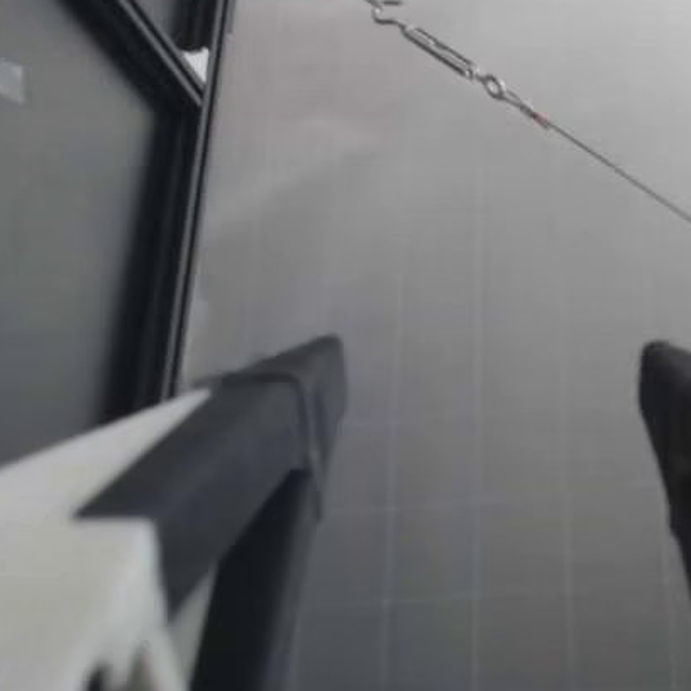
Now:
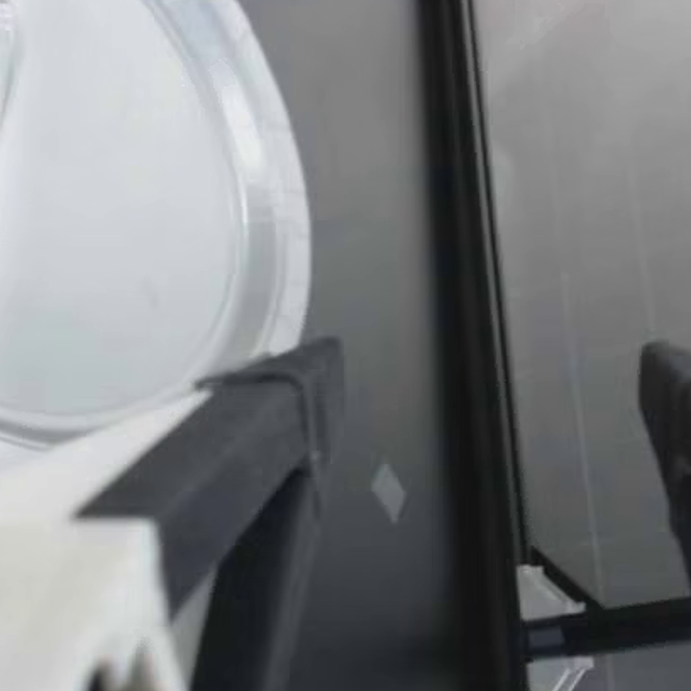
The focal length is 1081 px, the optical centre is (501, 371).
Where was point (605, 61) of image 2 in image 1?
[319, 235]
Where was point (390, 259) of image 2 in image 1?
[59, 383]
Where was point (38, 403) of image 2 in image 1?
out of view
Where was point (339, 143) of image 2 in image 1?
[31, 261]
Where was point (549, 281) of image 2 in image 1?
hidden
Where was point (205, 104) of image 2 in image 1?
out of view
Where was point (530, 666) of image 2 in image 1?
out of view
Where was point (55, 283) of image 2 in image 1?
out of view
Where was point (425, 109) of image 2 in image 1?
[136, 238]
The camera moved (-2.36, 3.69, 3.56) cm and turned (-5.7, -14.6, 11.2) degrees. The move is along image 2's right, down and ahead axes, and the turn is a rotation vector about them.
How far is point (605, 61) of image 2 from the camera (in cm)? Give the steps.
Same point in image 1: (319, 235)
Lens distortion: small
With the camera's turn undone = (319, 235) rotated by (5.7, 14.6, -11.2) degrees = (561, 138)
Disparity in y = 138 - 61 = 77 px
Pixels from centre = 138 - 371 = -233 px
Depth = (focal length * move down - pixels from centre * move ahead) / disparity = (1081 * 3.69 - (-233) * 3.56) / 77 = (3988.89 - (-829.48)) / 77 = 4818.37 / 77 = 62.6 cm
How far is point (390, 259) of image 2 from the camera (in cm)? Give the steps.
Same point in image 1: (59, 383)
Lens distortion: small
With the camera's turn undone = (59, 383) rotated by (5.7, 14.6, -11.2) degrees = (354, 332)
Disparity in y = 332 - 259 = 73 px
Pixels from centre = 332 - 371 = -39 px
Depth = (focal length * move down - pixels from centre * move ahead) / disparity = (1081 * 3.69 - (-39) * 3.56) / 73 = (3988.89 - (-138.84)) / 73 = 4127.73 / 73 = 56.5 cm
